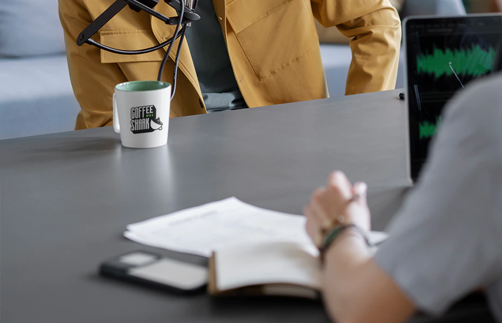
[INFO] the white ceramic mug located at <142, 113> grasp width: 3.8 inches
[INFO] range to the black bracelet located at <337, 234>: 38.4 inches
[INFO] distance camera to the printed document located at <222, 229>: 44.9 inches
